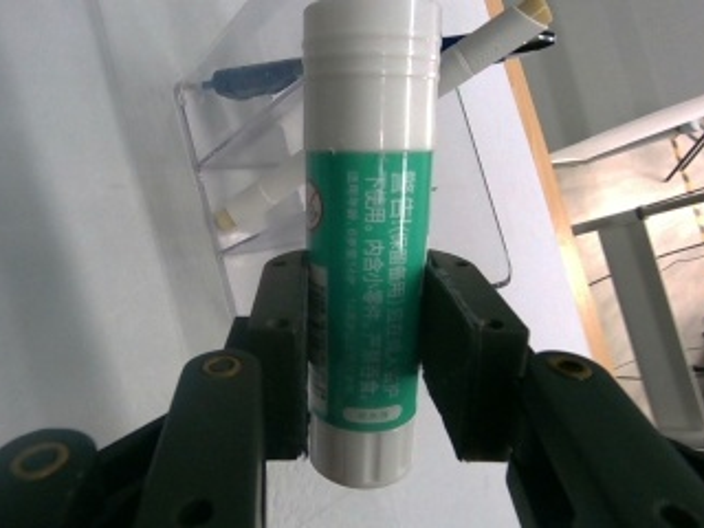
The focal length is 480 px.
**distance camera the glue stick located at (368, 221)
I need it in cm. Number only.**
8.2

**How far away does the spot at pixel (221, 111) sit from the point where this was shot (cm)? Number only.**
20.8

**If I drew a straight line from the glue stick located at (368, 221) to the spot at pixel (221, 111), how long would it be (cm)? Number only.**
15.2

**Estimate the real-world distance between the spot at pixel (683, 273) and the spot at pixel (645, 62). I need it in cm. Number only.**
211.1

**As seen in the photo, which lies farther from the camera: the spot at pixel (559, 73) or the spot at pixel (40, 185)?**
spot at pixel (559, 73)

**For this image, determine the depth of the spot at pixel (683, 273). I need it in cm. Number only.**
315.1

